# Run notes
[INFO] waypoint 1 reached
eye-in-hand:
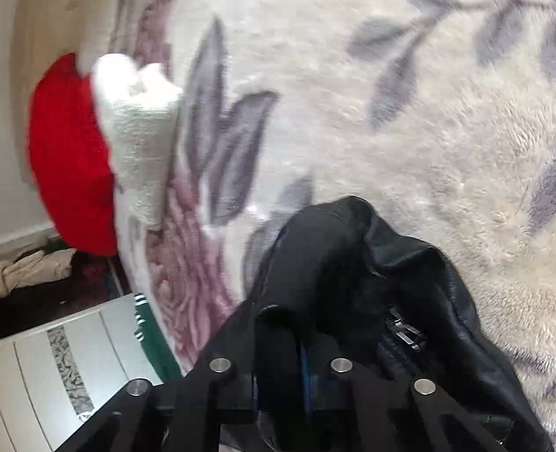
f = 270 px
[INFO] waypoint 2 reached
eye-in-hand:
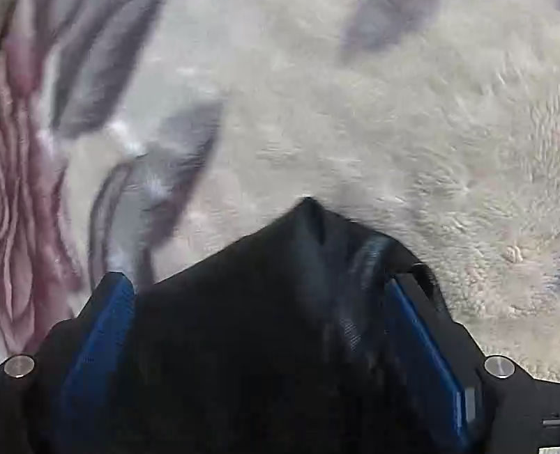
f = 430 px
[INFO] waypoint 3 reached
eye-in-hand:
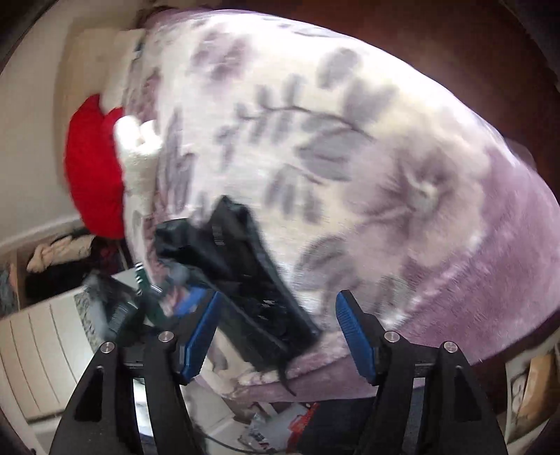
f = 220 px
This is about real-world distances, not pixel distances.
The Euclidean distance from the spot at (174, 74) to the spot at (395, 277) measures 655 millimeters.
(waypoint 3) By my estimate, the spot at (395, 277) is 204 millimeters from the camera.
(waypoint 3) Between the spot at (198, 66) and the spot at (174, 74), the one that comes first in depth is the spot at (198, 66).
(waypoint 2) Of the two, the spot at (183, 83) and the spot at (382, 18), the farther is the spot at (183, 83).
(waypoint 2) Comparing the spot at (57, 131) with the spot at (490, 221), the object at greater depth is the spot at (57, 131).
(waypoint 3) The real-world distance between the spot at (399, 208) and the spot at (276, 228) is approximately 167 millimeters.
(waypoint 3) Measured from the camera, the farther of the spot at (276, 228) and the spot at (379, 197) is the spot at (276, 228).
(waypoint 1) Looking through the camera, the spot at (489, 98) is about 111 millimeters away.
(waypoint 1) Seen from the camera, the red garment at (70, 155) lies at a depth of 797 millimeters.
